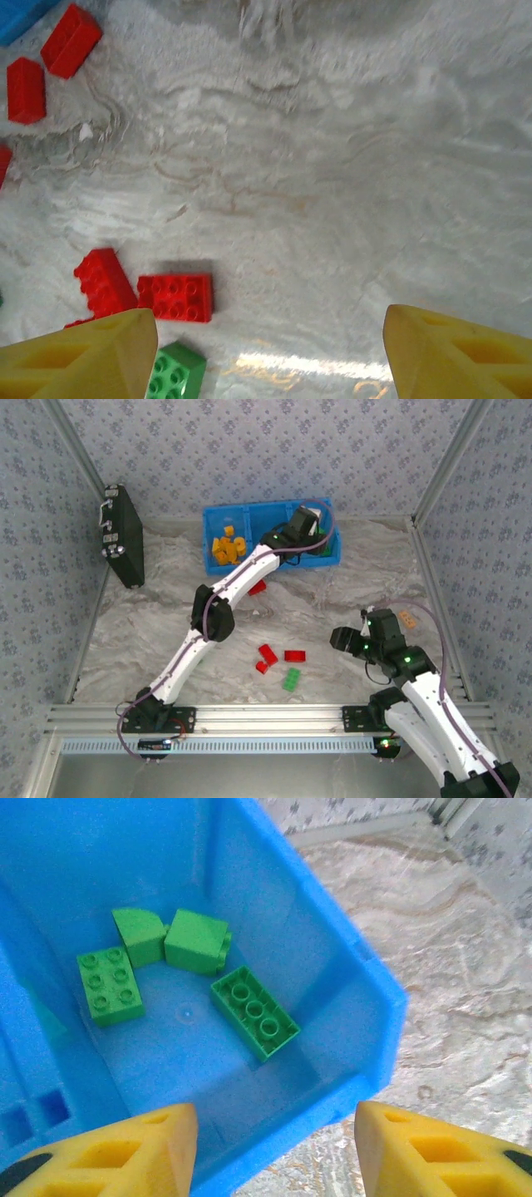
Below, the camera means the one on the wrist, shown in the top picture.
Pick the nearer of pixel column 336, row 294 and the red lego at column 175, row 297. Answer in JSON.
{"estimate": "pixel column 336, row 294"}
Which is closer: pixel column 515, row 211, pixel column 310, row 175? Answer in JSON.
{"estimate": "pixel column 515, row 211"}
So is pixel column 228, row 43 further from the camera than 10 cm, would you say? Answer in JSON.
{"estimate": true}
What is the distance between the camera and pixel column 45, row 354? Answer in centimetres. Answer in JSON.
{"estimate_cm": 7.0}
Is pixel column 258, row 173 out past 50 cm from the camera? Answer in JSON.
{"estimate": false}
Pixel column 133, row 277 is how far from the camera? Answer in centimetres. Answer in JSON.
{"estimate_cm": 27.5}
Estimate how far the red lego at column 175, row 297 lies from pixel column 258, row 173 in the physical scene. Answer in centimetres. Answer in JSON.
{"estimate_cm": 10.5}
